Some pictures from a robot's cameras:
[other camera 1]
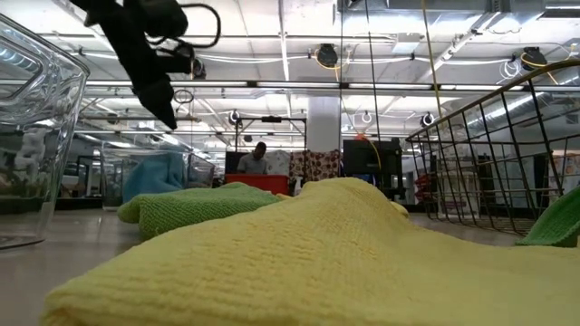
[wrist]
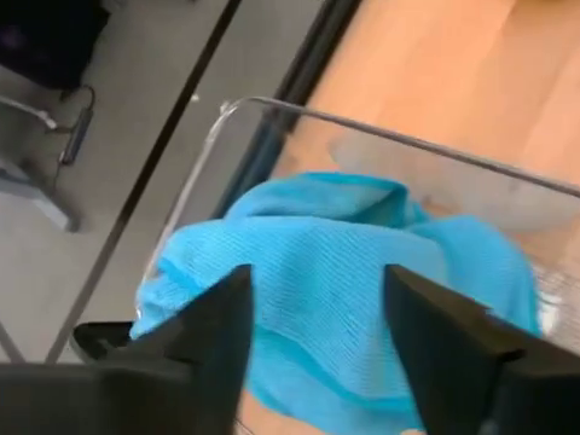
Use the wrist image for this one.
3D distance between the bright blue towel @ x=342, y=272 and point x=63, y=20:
218.7cm
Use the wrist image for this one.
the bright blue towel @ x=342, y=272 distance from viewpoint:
13.0cm
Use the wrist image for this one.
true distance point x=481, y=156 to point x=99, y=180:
177.7cm
